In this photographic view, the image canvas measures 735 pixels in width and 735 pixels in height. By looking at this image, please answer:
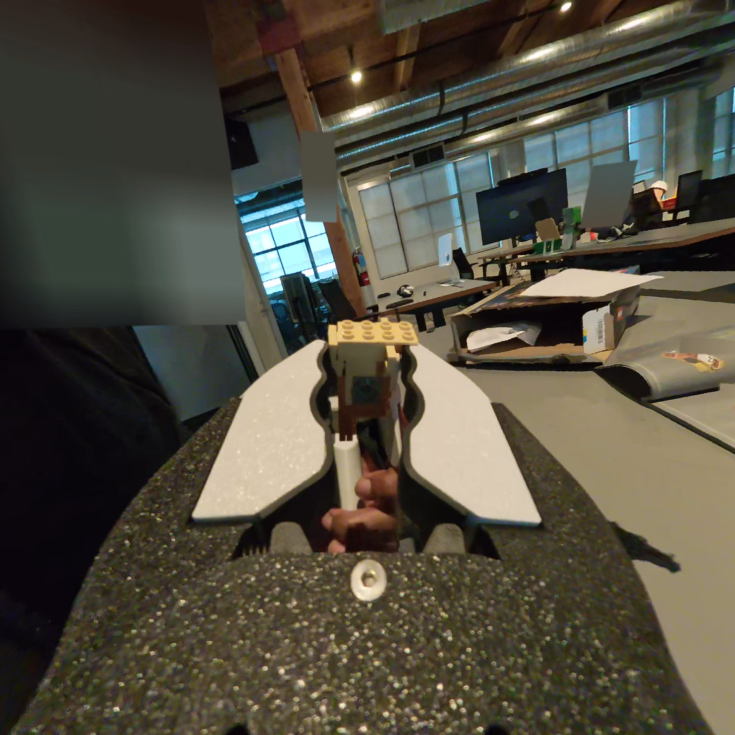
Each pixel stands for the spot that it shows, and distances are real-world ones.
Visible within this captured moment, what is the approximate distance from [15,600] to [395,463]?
0.659 feet

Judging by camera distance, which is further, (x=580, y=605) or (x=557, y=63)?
(x=557, y=63)

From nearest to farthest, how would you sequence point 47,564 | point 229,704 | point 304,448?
1. point 229,704
2. point 304,448
3. point 47,564

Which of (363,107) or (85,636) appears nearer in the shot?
(85,636)

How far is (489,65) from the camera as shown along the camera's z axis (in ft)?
12.618

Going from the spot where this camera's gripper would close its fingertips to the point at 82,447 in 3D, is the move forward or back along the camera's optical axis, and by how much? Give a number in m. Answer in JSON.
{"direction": "forward", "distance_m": 0.051}

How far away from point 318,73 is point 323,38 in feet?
3.488

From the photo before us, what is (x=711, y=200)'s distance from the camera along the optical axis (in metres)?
2.409

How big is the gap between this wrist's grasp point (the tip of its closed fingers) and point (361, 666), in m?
0.114

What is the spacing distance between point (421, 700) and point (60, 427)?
0.801ft

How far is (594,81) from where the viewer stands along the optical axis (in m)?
4.504

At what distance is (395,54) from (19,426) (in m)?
4.966

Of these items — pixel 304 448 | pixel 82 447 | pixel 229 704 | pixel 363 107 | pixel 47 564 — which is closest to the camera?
pixel 229 704

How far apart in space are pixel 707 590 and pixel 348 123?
4.903 meters

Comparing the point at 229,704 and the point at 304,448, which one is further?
the point at 304,448

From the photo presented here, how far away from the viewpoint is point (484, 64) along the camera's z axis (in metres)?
4.094

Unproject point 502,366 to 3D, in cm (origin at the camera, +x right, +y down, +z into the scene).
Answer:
(22.3, -0.2, 50.8)

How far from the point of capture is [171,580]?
52 millimetres

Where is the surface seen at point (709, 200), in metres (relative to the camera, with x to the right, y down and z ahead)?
(2.688, -1.318, 2.426)

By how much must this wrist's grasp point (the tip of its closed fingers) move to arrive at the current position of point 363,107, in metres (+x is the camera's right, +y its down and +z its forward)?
(-0.050, -3.219, 3.689)

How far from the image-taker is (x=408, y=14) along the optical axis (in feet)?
7.135

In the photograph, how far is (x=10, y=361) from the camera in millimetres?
178

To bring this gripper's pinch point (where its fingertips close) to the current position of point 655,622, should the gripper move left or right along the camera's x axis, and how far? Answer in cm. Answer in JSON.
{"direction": "right", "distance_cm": 4.6}

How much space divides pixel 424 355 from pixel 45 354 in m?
0.240

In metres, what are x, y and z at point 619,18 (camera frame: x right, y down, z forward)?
(3.282, -4.544, 4.015)

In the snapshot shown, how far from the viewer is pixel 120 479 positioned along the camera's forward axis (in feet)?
0.686

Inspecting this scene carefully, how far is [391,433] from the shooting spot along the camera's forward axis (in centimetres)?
20.6
